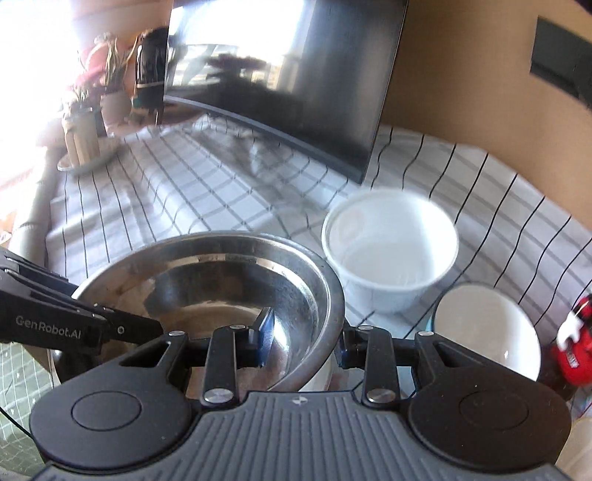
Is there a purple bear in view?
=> No.
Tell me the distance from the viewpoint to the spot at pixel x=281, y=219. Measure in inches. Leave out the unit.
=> 13.9
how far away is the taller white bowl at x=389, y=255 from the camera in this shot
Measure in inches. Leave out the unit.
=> 14.4
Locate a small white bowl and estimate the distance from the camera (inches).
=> x=488, y=329, 9.6 in
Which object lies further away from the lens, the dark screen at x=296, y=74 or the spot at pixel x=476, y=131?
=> dark screen at x=296, y=74
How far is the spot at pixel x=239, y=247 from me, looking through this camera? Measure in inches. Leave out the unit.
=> 6.6
